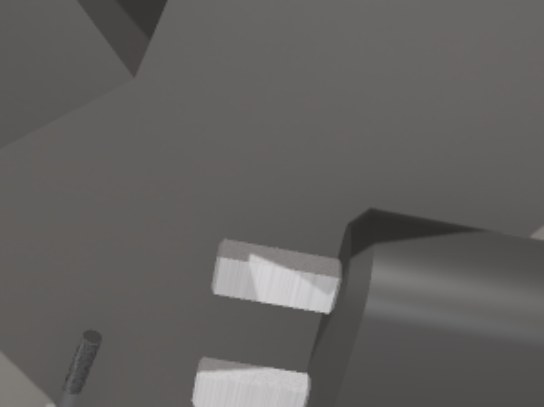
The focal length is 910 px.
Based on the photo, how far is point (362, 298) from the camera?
4.39 inches

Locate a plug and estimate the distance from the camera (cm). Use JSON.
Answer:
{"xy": [439, 357], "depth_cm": 11.5}

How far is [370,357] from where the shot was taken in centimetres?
11.6

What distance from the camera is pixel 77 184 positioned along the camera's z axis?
127 mm

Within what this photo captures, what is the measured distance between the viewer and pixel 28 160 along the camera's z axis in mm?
126

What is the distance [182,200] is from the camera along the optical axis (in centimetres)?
12.8

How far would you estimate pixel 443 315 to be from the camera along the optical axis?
11.1cm
